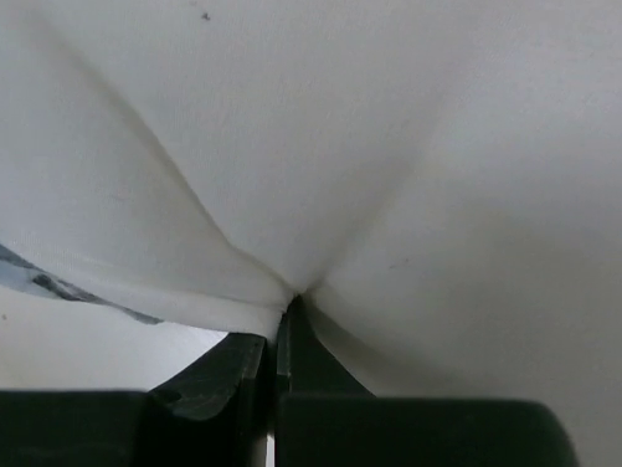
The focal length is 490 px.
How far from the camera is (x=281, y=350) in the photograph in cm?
10.1

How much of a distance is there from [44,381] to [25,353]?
0.073ft

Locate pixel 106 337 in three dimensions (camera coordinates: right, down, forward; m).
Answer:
(-0.120, 0.061, 0.281)

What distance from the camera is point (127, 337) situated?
27.6 centimetres

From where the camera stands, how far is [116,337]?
27.8 cm

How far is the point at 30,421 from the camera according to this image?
1.24 inches

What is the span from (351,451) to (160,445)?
0.016 m

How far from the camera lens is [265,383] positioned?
82mm

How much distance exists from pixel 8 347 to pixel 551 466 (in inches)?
13.71

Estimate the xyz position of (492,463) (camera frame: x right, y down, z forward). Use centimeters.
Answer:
(1.1, 1.5, 3.0)

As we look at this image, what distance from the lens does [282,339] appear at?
0.107 meters

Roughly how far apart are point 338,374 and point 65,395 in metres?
0.059

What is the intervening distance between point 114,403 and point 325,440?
0.048ft

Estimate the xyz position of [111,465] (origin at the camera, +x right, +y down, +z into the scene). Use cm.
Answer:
(-1.3, 1.5, 3.0)

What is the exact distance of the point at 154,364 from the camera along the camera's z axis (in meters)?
0.269

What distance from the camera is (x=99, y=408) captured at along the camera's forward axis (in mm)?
32

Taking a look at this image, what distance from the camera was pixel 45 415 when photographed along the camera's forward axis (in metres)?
0.032
